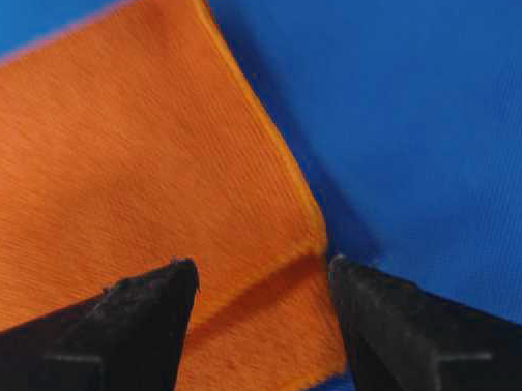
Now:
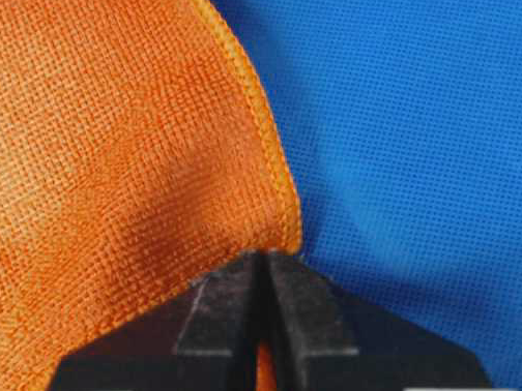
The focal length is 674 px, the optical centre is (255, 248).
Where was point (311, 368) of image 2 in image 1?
on the gripper
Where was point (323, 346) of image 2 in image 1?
on the gripper
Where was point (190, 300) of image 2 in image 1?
on the gripper
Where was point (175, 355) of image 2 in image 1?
on the gripper
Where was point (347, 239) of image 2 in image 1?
moved
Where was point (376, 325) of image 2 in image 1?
on the gripper
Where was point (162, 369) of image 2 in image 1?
on the gripper
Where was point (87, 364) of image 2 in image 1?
on the gripper
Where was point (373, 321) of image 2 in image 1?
on the gripper
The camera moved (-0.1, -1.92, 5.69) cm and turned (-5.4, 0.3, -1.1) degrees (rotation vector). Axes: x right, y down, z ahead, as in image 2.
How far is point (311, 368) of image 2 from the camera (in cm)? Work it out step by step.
In image 1: it moves with the camera, so can't triangulate
Depth by eye ≈ 8.8 cm
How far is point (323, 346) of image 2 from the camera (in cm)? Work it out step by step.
In image 1: it moves with the camera, so can't triangulate
Depth by eye ≈ 9.5 cm
